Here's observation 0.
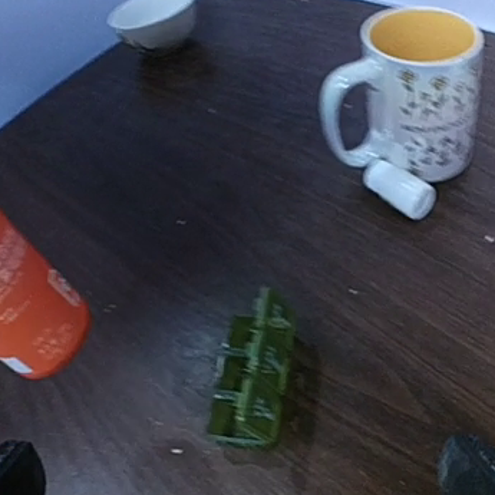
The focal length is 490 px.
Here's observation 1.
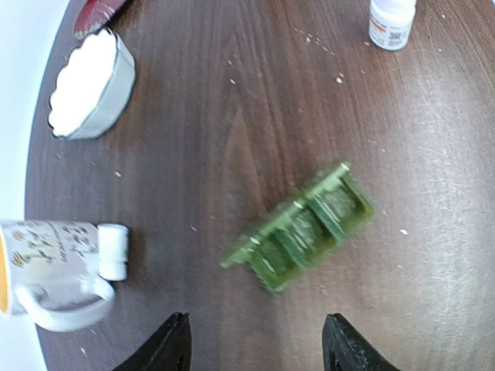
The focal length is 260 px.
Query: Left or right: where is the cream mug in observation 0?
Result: Right
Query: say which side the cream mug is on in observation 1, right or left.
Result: Left
